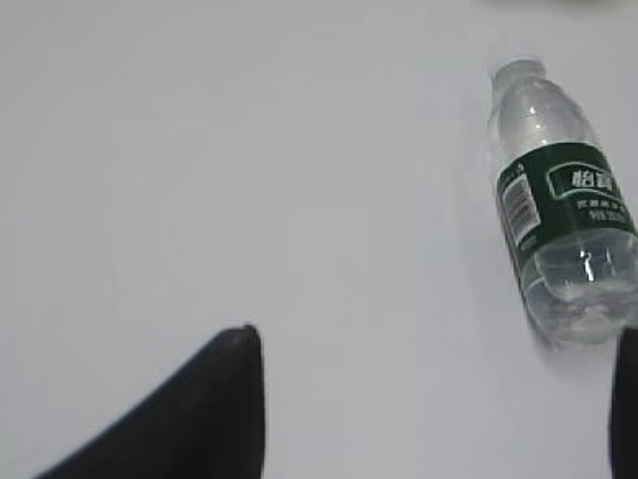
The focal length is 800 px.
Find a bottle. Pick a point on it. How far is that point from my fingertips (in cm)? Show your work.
Where the fingertips would meet: at (435, 407), depth ≈ 12.0 cm
Bottle: at (578, 255), depth ≈ 36.2 cm
Ahead = object depth - fingertip depth = 36.2 - 12.0 = 24.2 cm
Right of the fingertips ≈ 7.0 cm
Down from the fingertips ≈ 0.3 cm
Straight-line distance = sqrt(ahead^2 + right^2 + down^2) = sqrt(24.2^2 + 7.0^2 + 0.3^2) = 25.2 cm
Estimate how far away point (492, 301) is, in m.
0.403
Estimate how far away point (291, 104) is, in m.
0.505
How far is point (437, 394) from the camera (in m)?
0.371
